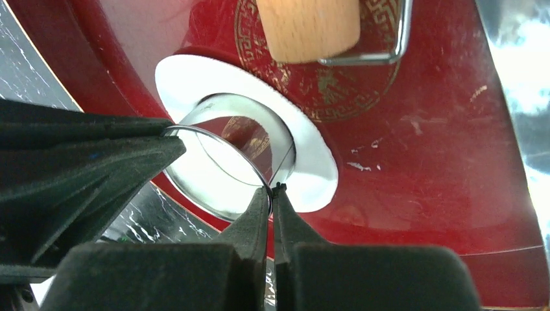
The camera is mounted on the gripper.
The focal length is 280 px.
Prompt: From this vantage point, how far off is point column 525, row 293? Tell me briefly.
Response: Around 12.7 cm.

Prompt: Which has the larger distance to the camera, point column 113, row 148 or point column 453, row 53? Tell me briefly.
Response: Point column 113, row 148 lies farther out.

Prompt: Depth order question: does point column 528, row 18 come after point column 429, row 219 going away from the camera?
Response: No.

